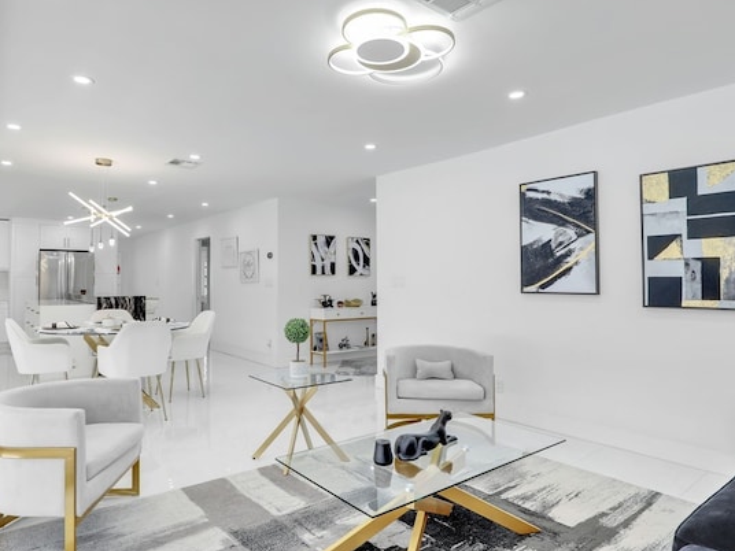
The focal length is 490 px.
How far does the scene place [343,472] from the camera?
2.26m

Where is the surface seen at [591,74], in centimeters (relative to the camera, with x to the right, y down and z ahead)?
(142, -127, 305)

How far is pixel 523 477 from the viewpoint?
10.5 ft

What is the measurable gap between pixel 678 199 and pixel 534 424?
2.17 metres

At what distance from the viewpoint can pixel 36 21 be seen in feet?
8.17

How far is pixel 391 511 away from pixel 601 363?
262 cm

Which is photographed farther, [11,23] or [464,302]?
[464,302]

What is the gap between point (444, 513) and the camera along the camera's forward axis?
7.78 ft

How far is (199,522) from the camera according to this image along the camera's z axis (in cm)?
264

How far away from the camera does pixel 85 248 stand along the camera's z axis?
10.7m

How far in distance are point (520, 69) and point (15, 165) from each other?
5.37 m

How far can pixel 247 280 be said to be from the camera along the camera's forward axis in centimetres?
832

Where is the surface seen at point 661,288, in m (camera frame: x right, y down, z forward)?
(2.12, 0.09, 3.48)

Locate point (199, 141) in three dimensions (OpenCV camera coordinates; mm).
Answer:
(-1532, -1223, 4544)

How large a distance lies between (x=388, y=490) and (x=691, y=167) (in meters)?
3.00

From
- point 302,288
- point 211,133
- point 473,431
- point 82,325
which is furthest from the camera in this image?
point 302,288

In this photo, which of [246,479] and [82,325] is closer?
[246,479]

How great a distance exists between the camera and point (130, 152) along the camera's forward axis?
492 centimetres

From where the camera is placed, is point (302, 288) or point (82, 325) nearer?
point (82, 325)

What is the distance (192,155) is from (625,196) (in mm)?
4029

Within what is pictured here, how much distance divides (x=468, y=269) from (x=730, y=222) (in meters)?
2.24

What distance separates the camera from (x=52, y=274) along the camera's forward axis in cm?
1003

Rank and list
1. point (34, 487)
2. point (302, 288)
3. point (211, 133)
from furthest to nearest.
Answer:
point (302, 288), point (211, 133), point (34, 487)
